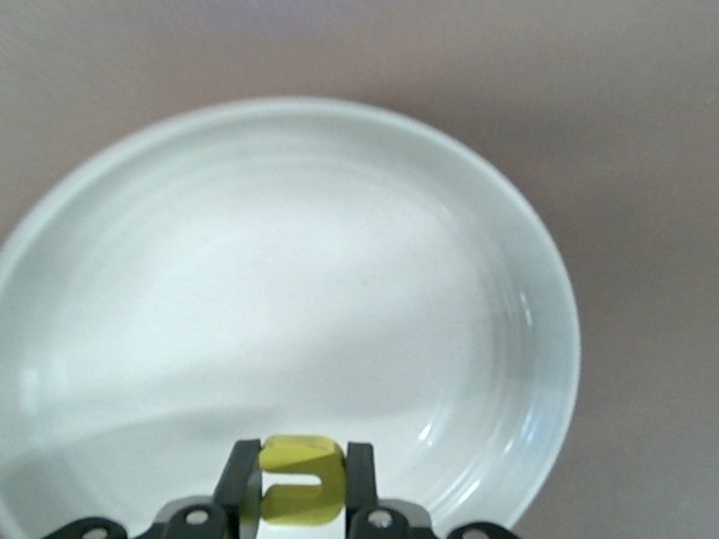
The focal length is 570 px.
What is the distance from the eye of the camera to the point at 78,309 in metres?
0.175

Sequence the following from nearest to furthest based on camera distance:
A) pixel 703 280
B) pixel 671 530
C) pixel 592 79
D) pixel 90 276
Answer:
pixel 90 276 → pixel 592 79 → pixel 703 280 → pixel 671 530

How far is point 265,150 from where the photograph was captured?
171 mm

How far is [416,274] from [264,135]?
7.0 centimetres

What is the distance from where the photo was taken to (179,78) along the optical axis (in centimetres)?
17.0

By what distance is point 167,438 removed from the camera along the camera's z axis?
0.198 meters

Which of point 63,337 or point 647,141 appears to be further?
point 647,141

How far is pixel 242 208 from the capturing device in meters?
0.179

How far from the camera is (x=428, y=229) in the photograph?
0.191 metres

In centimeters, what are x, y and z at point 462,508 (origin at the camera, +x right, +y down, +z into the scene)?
(4.0, 9.5, 22.4)

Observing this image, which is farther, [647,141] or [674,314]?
[674,314]

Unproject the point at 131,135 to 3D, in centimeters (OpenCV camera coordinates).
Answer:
(-7.1, -4.1, 17.3)

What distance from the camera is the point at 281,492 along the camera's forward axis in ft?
0.488

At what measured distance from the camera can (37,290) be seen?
16.6 cm

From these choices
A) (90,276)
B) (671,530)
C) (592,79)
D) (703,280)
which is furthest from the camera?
(671,530)

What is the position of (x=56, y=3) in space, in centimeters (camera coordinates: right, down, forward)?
(-8.7, -7.6, 15.8)

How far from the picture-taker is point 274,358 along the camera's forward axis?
198mm

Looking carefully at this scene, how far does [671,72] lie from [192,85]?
6.44 inches

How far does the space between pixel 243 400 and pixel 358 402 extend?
0.137ft

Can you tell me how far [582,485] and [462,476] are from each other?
0.065 metres

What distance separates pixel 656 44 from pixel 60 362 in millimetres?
226

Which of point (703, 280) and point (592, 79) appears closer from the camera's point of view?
point (592, 79)
